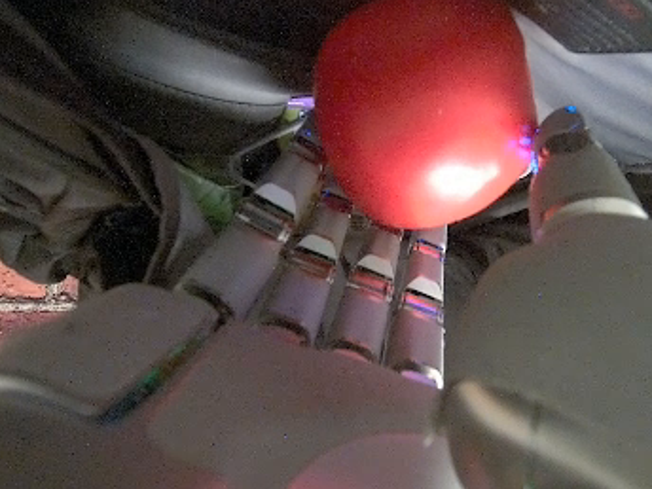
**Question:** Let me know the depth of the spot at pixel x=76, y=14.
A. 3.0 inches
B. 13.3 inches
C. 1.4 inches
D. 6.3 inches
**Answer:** D. 6.3 inches

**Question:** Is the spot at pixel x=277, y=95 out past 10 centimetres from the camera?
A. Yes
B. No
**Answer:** A. Yes

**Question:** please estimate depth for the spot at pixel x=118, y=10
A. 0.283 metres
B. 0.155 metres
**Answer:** B. 0.155 metres

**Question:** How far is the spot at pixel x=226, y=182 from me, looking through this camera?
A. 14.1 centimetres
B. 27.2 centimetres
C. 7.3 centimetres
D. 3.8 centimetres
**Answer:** B. 27.2 centimetres

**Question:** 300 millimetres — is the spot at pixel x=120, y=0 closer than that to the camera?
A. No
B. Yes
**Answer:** B. Yes

